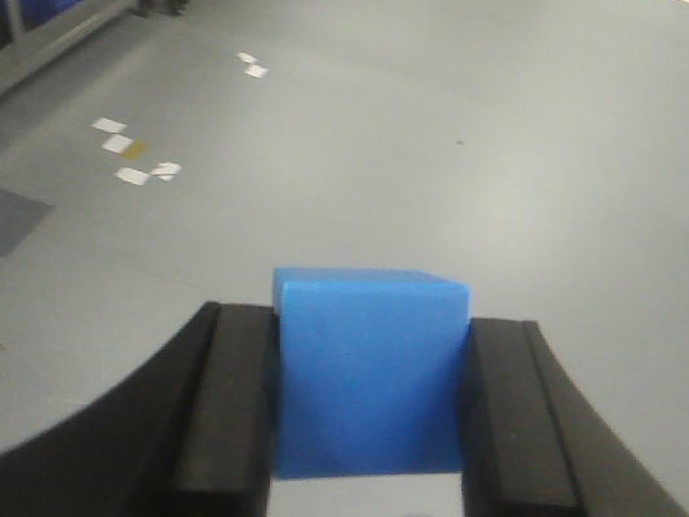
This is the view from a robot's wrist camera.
the grey floor at <474, 134> camera depth (m)	1.88
sensor-to-pixel <198, 237> distance (m)	1.38
nearest to cam (the blue block at <369, 380>|pixel <456, 95>)	blue block at <369, 380>
pixel <476, 471> distance to camera (m)	0.10
